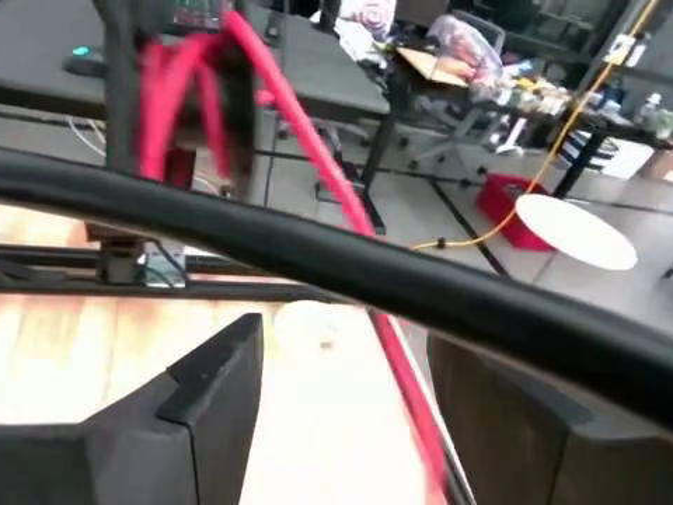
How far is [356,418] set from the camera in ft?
1.804

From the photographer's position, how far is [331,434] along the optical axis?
0.523 metres

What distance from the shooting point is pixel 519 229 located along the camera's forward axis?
109.16 inches

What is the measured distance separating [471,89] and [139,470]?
7.333 feet

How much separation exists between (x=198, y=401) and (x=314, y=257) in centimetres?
2.9

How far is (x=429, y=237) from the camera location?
2.579 meters

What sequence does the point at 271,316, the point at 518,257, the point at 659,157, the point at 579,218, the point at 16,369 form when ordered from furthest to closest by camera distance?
the point at 659,157 → the point at 518,257 → the point at 579,218 → the point at 271,316 → the point at 16,369

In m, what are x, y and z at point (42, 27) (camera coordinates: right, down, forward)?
(-0.597, -0.457, 0.871)

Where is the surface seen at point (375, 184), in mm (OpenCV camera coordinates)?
(239, -433, 2908)

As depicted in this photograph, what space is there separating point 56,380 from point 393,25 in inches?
121.68

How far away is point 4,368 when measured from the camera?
46.3 centimetres

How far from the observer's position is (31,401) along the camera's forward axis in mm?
445

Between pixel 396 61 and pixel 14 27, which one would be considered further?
pixel 396 61

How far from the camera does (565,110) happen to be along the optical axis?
225.7cm

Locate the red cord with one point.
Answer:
[325, 156]

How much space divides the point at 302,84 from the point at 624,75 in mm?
4066

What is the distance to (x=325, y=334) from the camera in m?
0.628

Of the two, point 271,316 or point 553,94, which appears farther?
point 553,94
